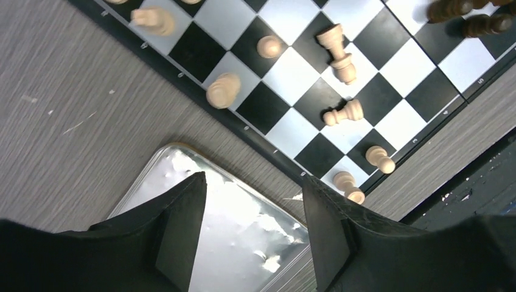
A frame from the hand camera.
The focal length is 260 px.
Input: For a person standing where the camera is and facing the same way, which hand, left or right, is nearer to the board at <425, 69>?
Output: Right.
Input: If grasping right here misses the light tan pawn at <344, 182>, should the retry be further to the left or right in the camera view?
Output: Right.
